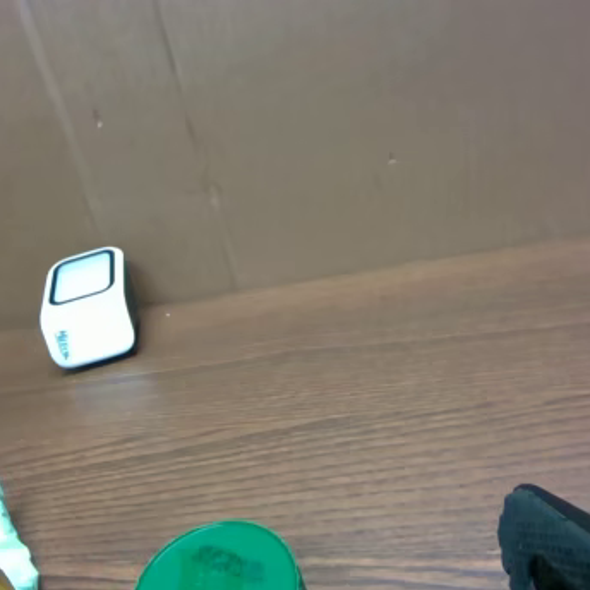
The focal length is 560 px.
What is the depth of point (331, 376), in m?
0.45
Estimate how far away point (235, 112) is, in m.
0.57
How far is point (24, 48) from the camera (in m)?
0.58
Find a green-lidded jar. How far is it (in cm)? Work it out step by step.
Location: (223, 573)
Edge pixels: (144, 569), (299, 569)
Apparent size = 299 - 144 = 155 px
Real size ≈ 6.2 cm
Depth = focal length * real size / apparent size = 560 * 6.2 / 155 = 22.4 cm
